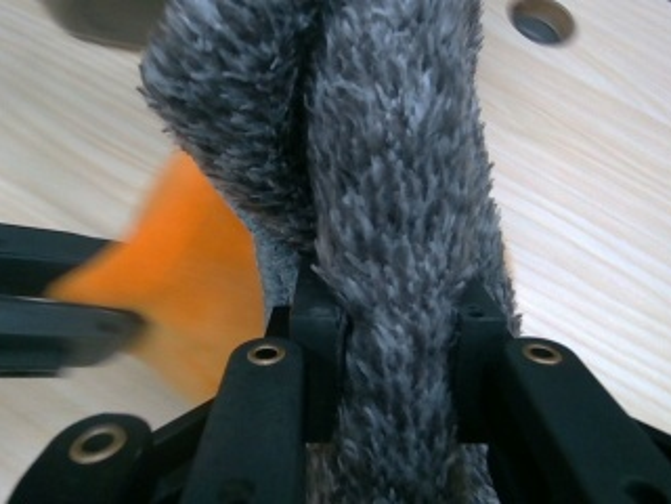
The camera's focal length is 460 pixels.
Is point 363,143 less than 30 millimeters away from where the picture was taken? Nope.
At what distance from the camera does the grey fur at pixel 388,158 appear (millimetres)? Close to 68 millimeters.
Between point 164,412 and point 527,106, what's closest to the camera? Point 164,412.
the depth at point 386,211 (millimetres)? Depth: 70 millimeters.
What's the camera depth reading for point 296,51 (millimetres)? Somewhere near 69 millimeters.
